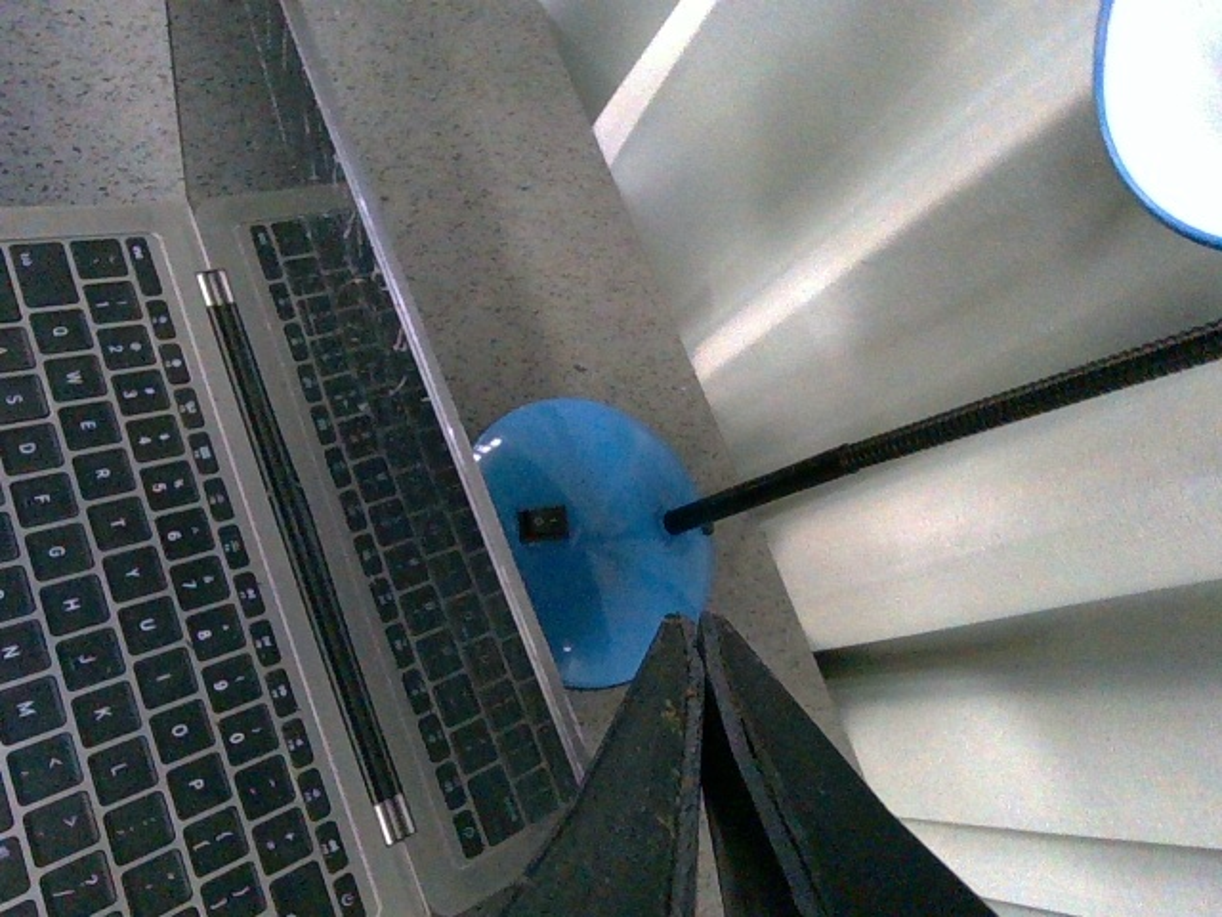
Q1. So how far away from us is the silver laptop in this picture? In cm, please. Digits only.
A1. 28.0

